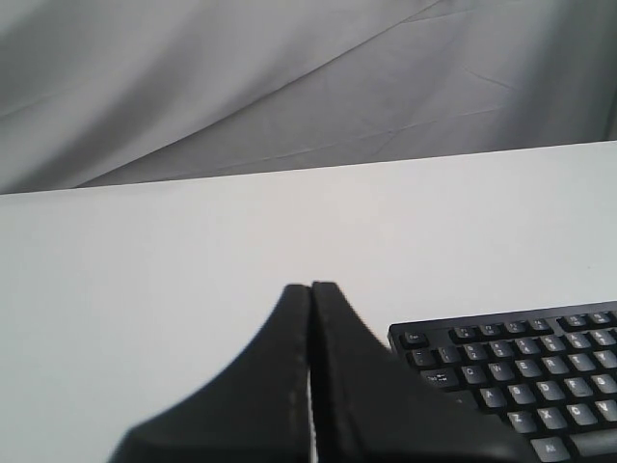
depth of the surface at (520, 297)
Report lengths in cm. approx. 41.1 cm
Taking 30 cm as the threshold, is the surface at (362, 215) beyond it from the camera? Return a boolean. true
What's the depth of the surface at (40, 293) in this frame? Report lengths in cm. approx. 44.1 cm
How far is the surface at (217, 279) from me, looking through this camera? Report lengths in cm. approx. 44.7 cm
